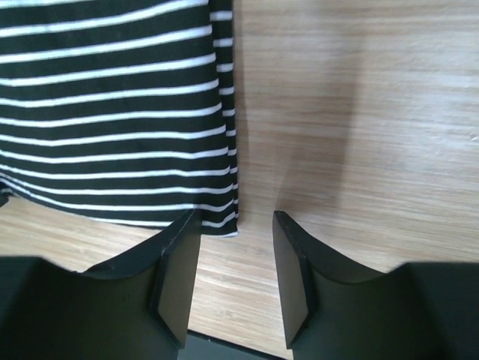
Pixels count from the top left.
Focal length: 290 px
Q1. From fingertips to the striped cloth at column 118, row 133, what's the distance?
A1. I'd put it at 2.7 inches.

